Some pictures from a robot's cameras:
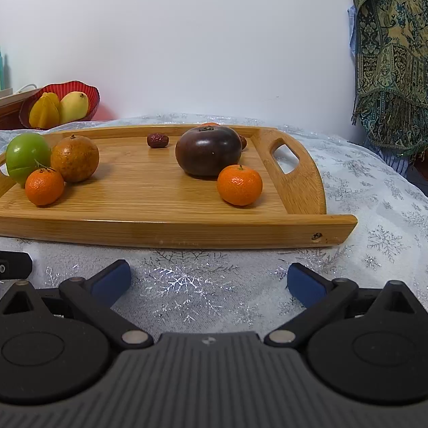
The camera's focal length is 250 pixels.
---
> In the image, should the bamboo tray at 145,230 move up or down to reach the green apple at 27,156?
up
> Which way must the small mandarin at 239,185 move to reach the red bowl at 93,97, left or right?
left
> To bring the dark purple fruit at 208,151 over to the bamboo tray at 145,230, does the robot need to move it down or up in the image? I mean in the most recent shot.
down
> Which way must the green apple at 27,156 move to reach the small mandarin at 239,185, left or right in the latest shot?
right
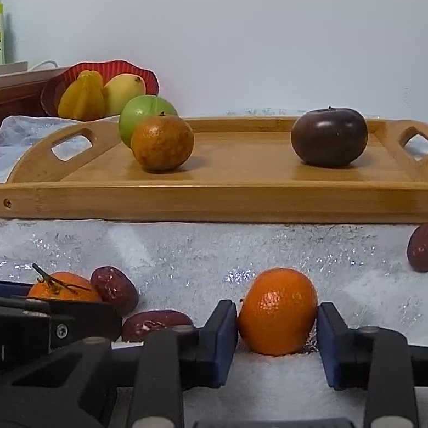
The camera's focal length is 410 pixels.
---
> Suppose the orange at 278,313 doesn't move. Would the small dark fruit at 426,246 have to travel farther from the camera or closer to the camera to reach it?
closer
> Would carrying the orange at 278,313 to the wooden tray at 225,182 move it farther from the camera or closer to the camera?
farther
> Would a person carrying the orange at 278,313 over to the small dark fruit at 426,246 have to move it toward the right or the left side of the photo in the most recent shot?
right
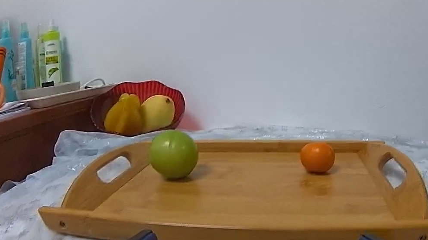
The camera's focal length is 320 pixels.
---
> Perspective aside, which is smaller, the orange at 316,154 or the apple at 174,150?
orange
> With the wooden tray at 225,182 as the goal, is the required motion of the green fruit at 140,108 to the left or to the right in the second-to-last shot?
right
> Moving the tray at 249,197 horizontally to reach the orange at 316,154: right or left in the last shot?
right
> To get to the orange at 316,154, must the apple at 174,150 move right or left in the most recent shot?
right
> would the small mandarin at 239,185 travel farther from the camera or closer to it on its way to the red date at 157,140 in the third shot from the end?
farther
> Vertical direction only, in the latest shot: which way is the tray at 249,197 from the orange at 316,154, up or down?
down
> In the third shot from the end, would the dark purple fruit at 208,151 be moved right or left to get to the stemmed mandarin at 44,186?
left
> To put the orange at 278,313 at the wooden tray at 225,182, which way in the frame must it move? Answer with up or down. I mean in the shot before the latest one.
up
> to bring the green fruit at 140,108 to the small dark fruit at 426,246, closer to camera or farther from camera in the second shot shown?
closer
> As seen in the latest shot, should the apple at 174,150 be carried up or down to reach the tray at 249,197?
down
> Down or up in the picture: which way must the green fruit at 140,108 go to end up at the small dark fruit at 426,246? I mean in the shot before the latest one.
down
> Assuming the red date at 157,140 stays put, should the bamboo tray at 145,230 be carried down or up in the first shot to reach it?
up
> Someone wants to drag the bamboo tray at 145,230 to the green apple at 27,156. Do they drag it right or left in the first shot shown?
left
